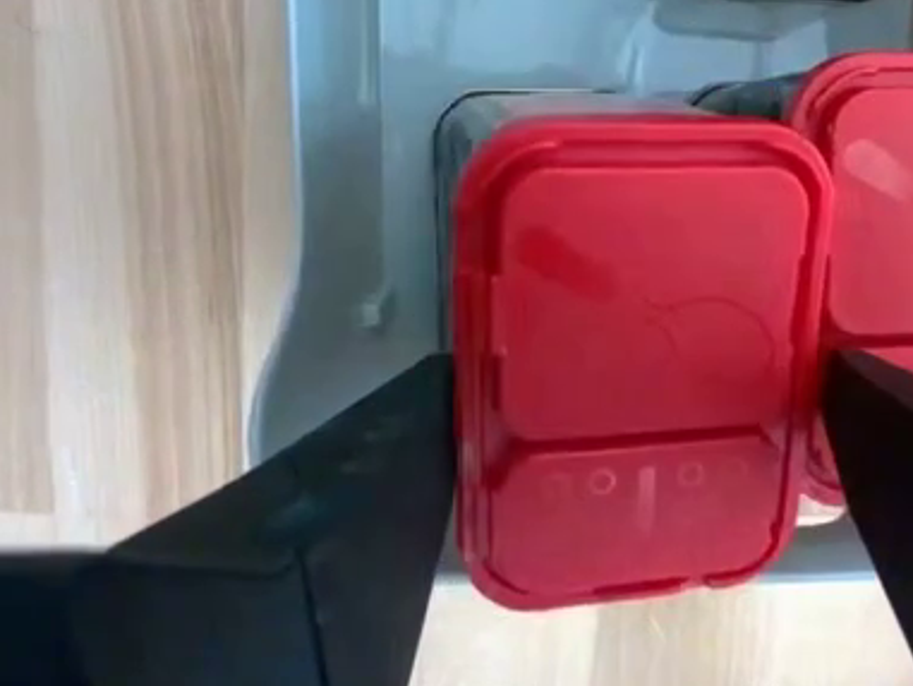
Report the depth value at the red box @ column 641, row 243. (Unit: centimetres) 9.6cm
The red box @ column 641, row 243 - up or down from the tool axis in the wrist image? up
